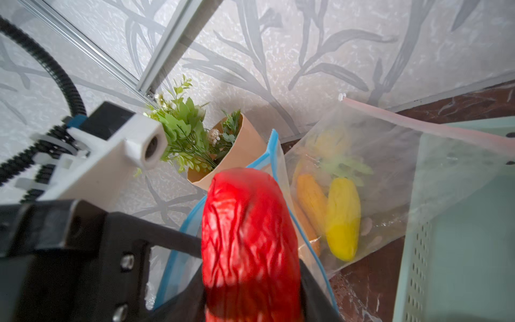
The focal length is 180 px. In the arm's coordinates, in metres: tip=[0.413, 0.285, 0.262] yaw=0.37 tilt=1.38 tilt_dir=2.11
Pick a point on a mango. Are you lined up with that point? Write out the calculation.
Mango: pixel (247, 237)
Spot straight below the gripper: (252, 265)
Offset right in the picture ≈ 0.019 m, after correcting for the viewing angle (in raw pixels, the point is left of the landing spot)
Offset up in the picture ≈ -0.002 m
Picture right, in the arm's axes = (cos(yaw), sin(yaw)) = (cos(0.37), sin(0.37)) = (0.932, 0.362)
Picture up, in the arm's axes = (-sin(yaw), cos(yaw)) = (-0.362, 0.932)
Move = offset right × picture right + offset up × picture up = 0.019 × (0.932, 0.362) + (-0.002) × (-0.362, 0.932) = (0.018, 0.005) m
Target = tip + move = (0.413, 0.285) + (0.018, 0.005) = (0.431, 0.290) m
Length of the move = √(0.018² + 0.005²) = 0.019 m
Lined up (within 0.02 m)? 0.019 < 0.02, so yes
